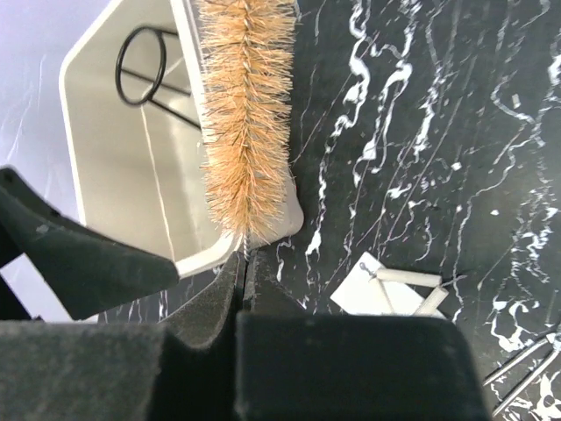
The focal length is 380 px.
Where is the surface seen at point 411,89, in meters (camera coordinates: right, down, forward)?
(0.120, -0.111, 0.352)

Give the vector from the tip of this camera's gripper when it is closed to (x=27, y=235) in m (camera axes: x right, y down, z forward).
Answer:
(-0.127, -0.005, 0.055)

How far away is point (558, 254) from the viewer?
286 millimetres

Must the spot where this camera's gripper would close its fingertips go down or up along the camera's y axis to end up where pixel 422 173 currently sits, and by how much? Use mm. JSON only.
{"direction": "up", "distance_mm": 52}

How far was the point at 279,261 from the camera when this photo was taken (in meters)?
0.43

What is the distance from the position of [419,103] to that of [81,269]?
30.4 cm

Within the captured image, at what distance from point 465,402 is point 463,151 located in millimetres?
334

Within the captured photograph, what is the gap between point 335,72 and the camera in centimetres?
39.6

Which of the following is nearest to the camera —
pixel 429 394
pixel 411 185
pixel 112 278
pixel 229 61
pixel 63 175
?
pixel 429 394

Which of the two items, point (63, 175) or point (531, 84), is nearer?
point (531, 84)

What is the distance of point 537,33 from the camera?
29.8 cm

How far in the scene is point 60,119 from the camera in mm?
575

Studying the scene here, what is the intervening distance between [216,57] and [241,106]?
0.02m

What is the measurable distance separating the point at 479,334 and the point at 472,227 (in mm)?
88

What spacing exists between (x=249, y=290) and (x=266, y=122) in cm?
4.9

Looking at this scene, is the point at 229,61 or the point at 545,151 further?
the point at 545,151

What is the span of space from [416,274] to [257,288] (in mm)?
272

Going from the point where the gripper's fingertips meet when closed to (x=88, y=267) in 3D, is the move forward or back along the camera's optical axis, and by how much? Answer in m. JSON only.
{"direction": "forward", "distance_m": 0.060}

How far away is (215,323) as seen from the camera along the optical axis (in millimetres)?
77

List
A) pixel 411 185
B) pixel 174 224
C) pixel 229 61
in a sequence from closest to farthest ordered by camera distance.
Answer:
1. pixel 229 61
2. pixel 411 185
3. pixel 174 224

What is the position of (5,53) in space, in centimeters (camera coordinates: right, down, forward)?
(-37.6, -21.4, 50.3)

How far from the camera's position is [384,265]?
1.184 ft

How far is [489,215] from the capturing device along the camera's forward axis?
313 mm

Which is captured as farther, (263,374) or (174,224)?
(174,224)

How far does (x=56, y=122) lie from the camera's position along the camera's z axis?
0.57 m

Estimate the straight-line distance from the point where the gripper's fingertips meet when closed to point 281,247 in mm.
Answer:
280

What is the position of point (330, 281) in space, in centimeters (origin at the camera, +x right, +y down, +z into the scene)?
(5.0, 7.2, 39.2)
